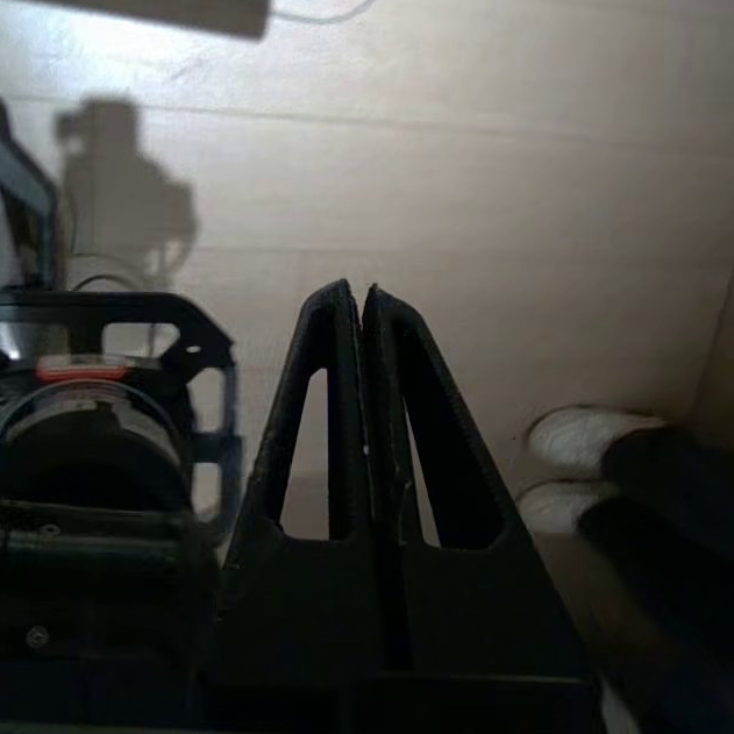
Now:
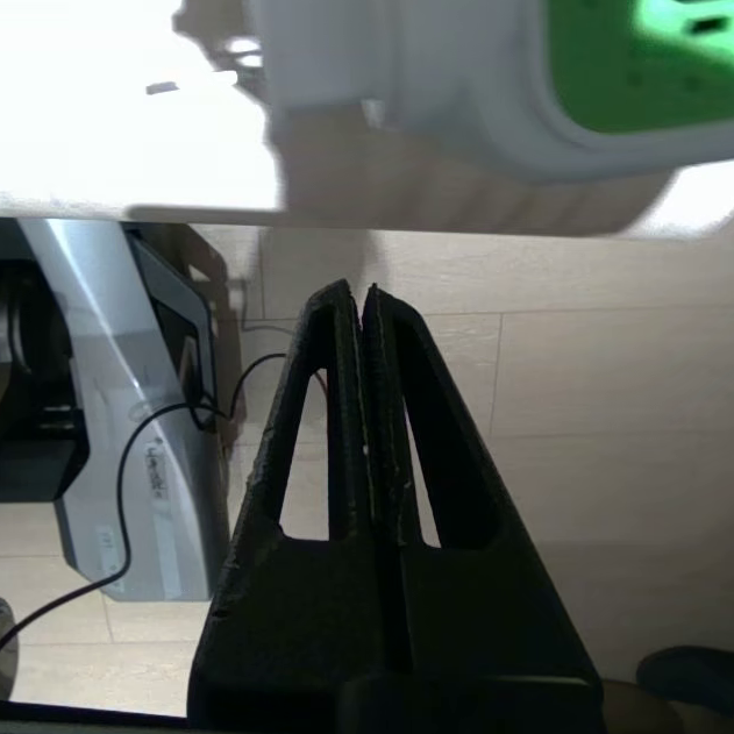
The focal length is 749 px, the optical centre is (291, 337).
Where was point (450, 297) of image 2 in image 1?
[261, 234]
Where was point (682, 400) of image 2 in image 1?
[447, 337]
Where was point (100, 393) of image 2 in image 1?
out of view
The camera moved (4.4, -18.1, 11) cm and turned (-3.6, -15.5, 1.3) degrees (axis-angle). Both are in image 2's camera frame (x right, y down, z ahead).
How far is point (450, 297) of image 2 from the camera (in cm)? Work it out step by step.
In image 1: (261, 234)
Lens distortion: small
Without the rotation = (261, 234) rotated by (3.6, 15.5, -1.3) degrees = (465, 180)
Parallax in y = 180 − 297 = -117 px
Pixels from centre = 180 − 337 = -157 px
Depth = (focal length × move down − pixels from centre × move ahead) ÷ parallax = (749 × (-18.1) − (-157) × 11) ÷ (-117) = (-13556.9 − (-1727)) ÷ (-117) = -11829.9 ÷ (-117) = 101.1 cm
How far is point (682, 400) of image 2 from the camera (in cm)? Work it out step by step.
In image 1: (447, 337)
Lens distortion: small
Without the rotation = (447, 337) rotated by (3.6, 15.5, -1.3) degrees = (677, 281)
Parallax in y = 281 − 400 = -119 px
Pixels from centre = 281 − 337 = -56 px
Depth = (focal length × move down − pixels from centre × move ahead) ÷ parallax = (749 × (-18.1) − (-56) × 11) ÷ (-119) = (-13556.9 − (-616)) ÷ (-119) = -12940.9 ÷ (-119) = 108.7 cm
